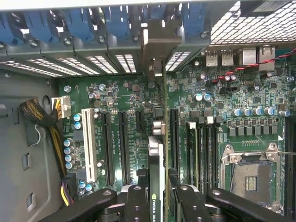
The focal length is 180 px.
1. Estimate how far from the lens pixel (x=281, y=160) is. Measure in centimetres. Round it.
Approximately 23 centimetres.
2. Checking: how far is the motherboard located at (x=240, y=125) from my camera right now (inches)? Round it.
Approximately 9 inches.
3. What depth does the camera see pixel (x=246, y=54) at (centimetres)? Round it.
Approximately 19 centimetres.
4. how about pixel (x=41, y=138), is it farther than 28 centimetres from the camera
No.
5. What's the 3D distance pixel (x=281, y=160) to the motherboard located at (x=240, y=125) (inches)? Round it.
Approximately 3 inches.
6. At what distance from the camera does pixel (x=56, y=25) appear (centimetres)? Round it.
Approximately 10 centimetres.
